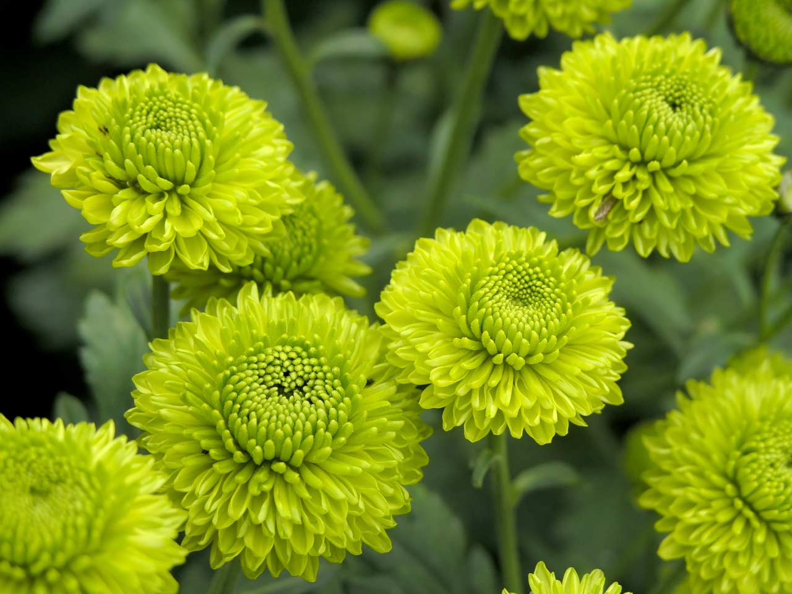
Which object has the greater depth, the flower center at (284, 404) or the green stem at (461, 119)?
the green stem
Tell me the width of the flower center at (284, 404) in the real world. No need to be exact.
2 centimeters
